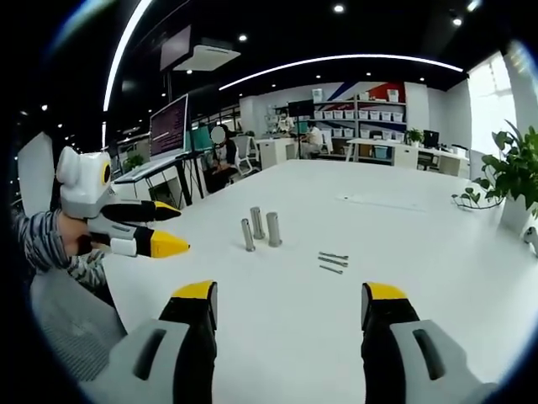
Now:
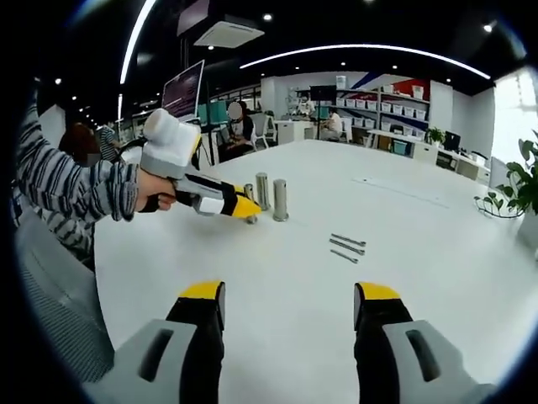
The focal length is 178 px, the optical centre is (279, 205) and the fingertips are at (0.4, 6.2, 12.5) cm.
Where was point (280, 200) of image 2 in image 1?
[273, 230]
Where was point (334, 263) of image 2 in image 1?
[324, 277]
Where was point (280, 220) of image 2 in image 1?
[275, 246]
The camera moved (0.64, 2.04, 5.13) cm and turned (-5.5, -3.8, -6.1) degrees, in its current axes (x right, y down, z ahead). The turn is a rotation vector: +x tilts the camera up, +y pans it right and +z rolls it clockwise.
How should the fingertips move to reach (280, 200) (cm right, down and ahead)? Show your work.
Match in image 1: (273, 230)
Lens distortion: too large to triangulate
Estimated depth ≈ 27.1 cm
Right of the camera = (x − centre x) × depth / focal length = (280 − 279) × 27.1 / 178 = 0.2 cm
Down from the camera = (y − centre y) × depth / focal length = (200 − 205) × 27.1 / 178 = -0.8 cm
From the fingertips = (right, down, depth) − fingertips = (0.2, -0.8, 27.1) − (0.4, 6.2, 12.5) = (-0.2, -7.0, 14.6) cm
If I closed now, would that point be between the fingertips? no
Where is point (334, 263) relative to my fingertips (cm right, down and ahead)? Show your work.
Match in image 1: (324, 277)
Lens distortion: small
With the camera's turn undone = (324, 277) rotated by (5.5, 3.8, 6.1) degrees = (328, 264)
Disparity in x = 328 − 334 = -6 px, too small to triangulate
Estimated depth ≈ 20.2 cm
Right of the camera ≈ 6.7 cm
Down from the camera ≈ 6.9 cm
From the fingertips = (right, down, depth) − fingertips = (6.7, 6.9, 20.2) − (0.4, 6.2, 12.5) = (6.3, 0.7, 7.7) cm
If I closed now, would that point be between the fingertips? no
